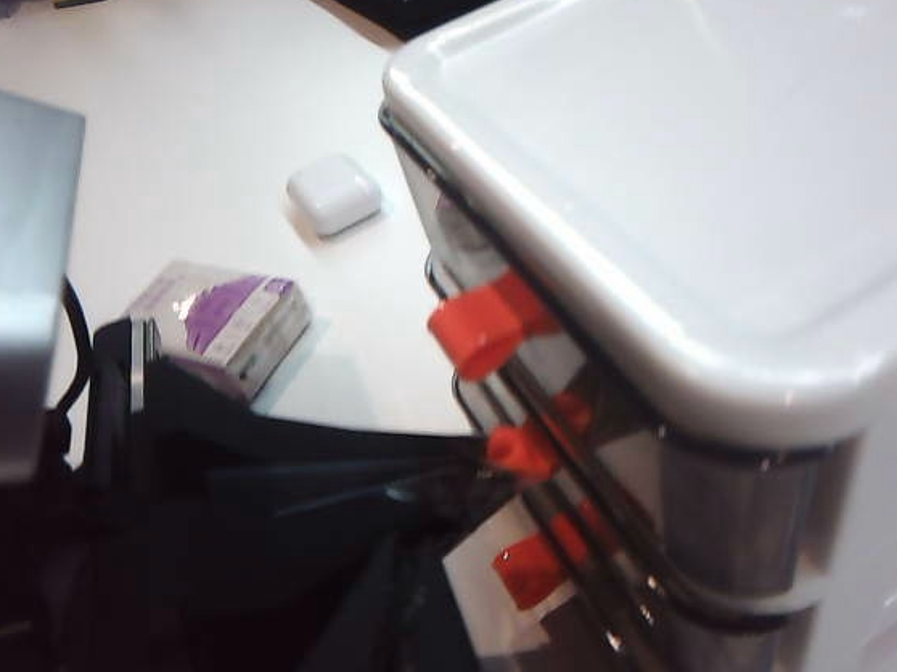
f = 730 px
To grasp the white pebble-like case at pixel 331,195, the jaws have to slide left.
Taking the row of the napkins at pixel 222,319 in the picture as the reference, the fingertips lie below it.
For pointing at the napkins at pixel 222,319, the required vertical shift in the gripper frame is down.
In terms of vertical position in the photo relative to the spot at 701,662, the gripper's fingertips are further up.
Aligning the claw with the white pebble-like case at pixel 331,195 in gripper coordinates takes 7.6 cm to the left and 8.1 cm down.
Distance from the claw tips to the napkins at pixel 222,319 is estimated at 24.6 cm.
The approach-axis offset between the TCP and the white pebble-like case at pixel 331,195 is 29.3 cm.
